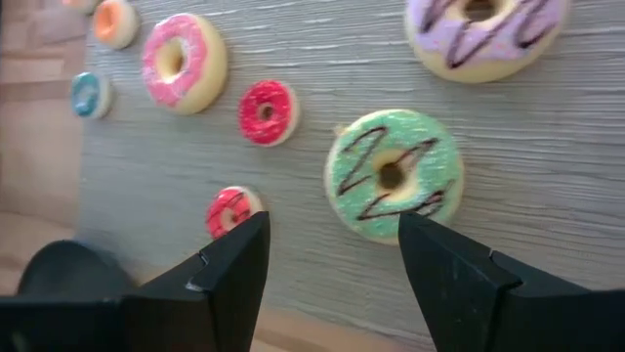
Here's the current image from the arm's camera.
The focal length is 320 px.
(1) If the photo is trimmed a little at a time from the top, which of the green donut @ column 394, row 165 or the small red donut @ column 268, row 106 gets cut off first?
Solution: the small red donut
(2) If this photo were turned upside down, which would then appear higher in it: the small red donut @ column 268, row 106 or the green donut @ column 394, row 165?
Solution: the green donut
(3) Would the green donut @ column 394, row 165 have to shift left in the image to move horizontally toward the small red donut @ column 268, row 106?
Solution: yes
